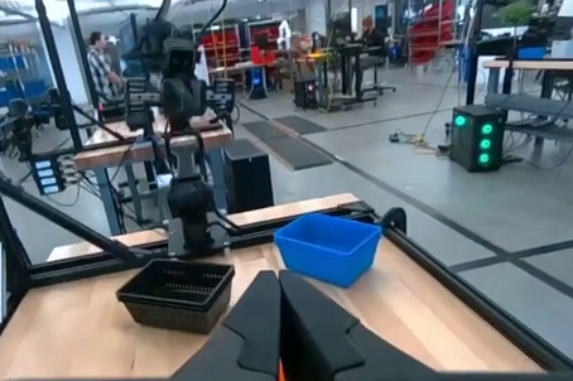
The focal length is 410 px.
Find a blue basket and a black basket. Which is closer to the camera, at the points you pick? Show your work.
Blue basket: pixel (328, 234), depth ≈ 76.8 cm
Black basket: pixel (174, 310), depth ≈ 59.5 cm
Compare the depths: 59.5 < 76.8
Answer: black basket
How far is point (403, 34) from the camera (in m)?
5.611
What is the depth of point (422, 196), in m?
3.170
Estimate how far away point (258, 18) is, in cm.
550.7
